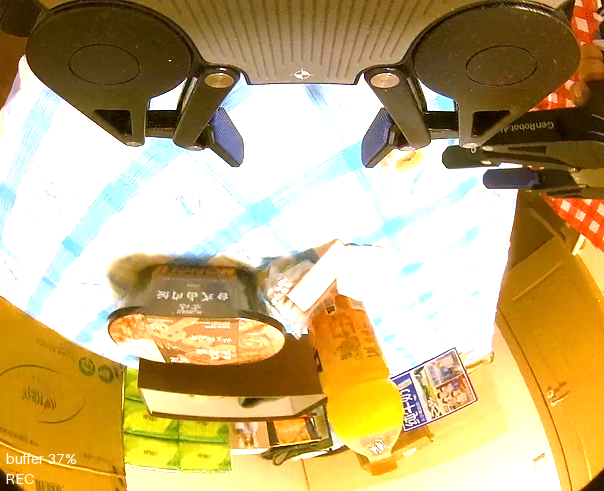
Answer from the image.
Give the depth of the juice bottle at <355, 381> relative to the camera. 275 mm.
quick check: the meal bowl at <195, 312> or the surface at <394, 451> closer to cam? The meal bowl at <195, 312>.
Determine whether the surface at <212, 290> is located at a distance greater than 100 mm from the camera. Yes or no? Yes.
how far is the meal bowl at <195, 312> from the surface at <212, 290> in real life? 39 mm.
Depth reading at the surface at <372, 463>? 225 mm.
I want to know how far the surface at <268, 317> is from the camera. 281 mm.
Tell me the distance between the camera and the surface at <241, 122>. 217 mm.
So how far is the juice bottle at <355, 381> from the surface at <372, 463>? 105 mm.
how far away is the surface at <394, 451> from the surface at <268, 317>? 1481 mm.
